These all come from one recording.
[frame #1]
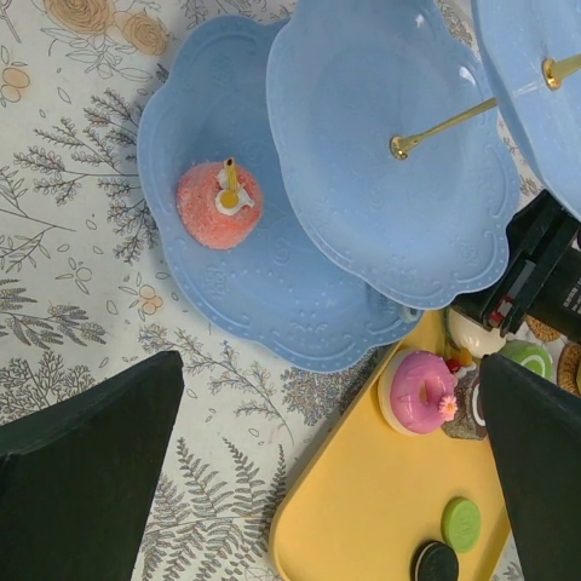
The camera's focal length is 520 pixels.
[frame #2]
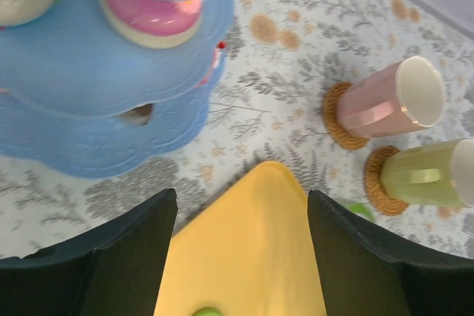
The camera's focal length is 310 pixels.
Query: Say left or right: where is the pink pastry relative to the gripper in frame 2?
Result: left
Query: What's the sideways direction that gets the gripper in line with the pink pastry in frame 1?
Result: right
